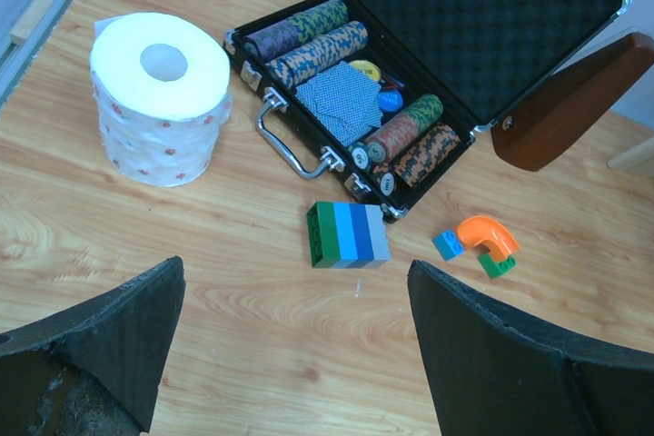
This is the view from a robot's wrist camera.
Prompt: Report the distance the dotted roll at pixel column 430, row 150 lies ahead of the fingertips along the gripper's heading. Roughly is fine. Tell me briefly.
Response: Approx. 297 millimeters.

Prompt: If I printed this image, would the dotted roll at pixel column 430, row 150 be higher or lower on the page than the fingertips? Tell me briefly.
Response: The dotted roll at pixel column 430, row 150 is higher in the image.

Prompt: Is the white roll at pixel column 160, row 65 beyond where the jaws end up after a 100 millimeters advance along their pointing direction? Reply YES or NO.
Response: YES

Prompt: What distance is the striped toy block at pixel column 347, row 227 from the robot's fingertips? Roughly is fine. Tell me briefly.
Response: 268 millimeters, roughly.

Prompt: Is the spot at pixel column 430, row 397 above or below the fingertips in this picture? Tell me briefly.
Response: The spot at pixel column 430, row 397 appears below the fingertips in the picture.

